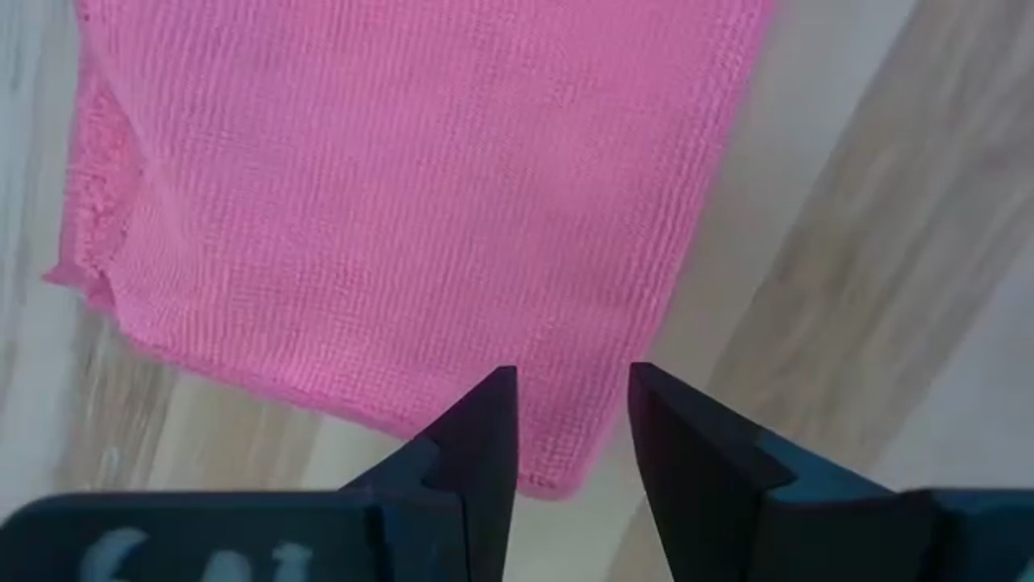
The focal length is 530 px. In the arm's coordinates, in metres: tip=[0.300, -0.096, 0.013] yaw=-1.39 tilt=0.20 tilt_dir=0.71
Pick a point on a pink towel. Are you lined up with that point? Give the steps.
Pink towel: at (390, 180)
Spot straight below the gripper: (571, 359)
Error right in the image ≈ -0.044 m
Error up in the image ≈ 0.044 m
Image right, in the arm's axes = (cos(yaw), sin(yaw)) = (cos(-1.39), sin(-1.39)) = (0.180, -0.984)
Image up, in the arm's axes = (-sin(yaw), cos(yaw)) = (0.984, 0.180)
Move = error right × image right + error up × image up = -0.044 × (0.180, -0.984) + 0.044 × (0.984, 0.180) = (0.035, 0.051) m
Goal = tip + move = (0.300, -0.096) + (0.035, 0.051) = (0.335, -0.045) m
Length of the move = √(0.035² + 0.051²) = 0.062 m
Lined up (within 0.02 m)? 0.062 ≥ 0.02, so no
